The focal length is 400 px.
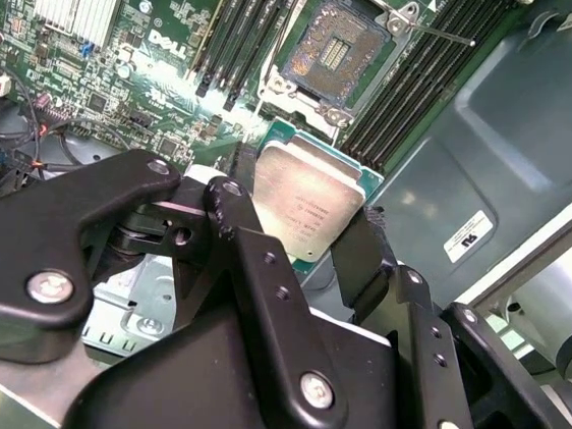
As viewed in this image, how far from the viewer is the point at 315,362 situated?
0.222ft

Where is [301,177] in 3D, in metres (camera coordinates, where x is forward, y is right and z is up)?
(0.148, 0.006, 0.013)

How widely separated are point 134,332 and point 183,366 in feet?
0.906

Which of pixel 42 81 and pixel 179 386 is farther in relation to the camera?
pixel 42 81

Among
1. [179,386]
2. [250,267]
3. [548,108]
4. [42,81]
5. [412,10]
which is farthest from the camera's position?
[42,81]

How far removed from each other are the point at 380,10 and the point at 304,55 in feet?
0.177

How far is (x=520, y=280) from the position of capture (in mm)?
187

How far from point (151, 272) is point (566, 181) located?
245 millimetres

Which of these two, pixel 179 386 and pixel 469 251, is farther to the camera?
pixel 469 251

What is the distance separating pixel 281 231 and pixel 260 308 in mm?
84

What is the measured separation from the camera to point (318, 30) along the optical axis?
26.1 cm

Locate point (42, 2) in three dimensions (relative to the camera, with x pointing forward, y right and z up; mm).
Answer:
(244, -151, 132)

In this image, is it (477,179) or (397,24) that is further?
(397,24)

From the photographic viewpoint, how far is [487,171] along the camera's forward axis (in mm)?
233

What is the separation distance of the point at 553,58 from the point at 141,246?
0.245 m

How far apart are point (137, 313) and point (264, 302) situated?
0.838 ft

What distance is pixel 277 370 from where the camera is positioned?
0.208 feet

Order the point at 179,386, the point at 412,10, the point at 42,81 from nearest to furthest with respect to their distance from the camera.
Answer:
the point at 179,386 < the point at 412,10 < the point at 42,81

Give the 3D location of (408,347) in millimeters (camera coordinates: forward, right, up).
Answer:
(90, 27, -30)

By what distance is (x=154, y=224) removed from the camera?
10.5 centimetres

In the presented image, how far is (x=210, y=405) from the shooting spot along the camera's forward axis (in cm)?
6.0

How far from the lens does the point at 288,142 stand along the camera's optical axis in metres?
0.151

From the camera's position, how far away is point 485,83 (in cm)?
27.4
